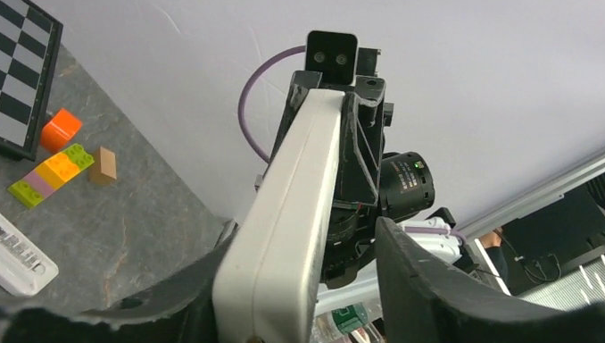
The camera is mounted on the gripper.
Pixel (226, 330) further away than pixel (475, 31)? Write 1 for yes and 0 for no.
=> 0
Pixel (517, 200) further away than pixel (194, 320)? Write 1 for yes and 0 for no.
=> 1
Pixel (46, 185) further away than pixel (211, 194)? Write 1 for yes and 0 for no.
=> 0
If I'm looking through this camera, how far away is pixel (80, 59)? A rough figure will do. Write numbers in words.
=> Seventy-one centimetres.
what's the real distance pixel (46, 185) to pixel (194, 320)
A rough figure will do. Write numbers in words.
=> Forty-eight centimetres.
